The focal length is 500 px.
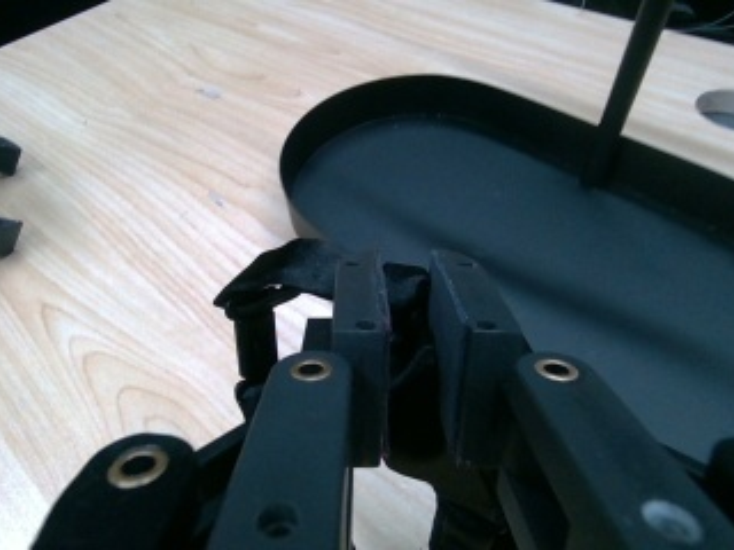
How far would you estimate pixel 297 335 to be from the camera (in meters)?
0.237

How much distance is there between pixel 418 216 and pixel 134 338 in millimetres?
160

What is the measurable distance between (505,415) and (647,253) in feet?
0.702

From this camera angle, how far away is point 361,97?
32.0cm

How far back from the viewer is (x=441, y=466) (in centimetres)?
9.4

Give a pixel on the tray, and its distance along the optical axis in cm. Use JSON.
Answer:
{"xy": [473, 104], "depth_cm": 31.8}

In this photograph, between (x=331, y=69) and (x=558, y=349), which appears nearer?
(x=558, y=349)

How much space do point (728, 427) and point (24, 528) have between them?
276 mm

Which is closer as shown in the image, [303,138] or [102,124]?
[303,138]

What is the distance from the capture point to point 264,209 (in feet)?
0.963

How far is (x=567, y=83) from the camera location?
0.361 meters

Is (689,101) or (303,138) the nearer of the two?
(303,138)

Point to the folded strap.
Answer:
(274, 280)

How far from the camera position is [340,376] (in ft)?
0.229

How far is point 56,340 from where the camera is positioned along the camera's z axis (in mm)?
243

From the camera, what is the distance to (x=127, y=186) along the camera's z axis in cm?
31.5

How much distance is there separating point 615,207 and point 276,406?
0.858ft

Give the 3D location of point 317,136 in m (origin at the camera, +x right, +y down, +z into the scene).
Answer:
(-0.031, -0.088, 0.315)

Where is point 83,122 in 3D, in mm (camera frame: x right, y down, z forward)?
(-210, -113, 366)
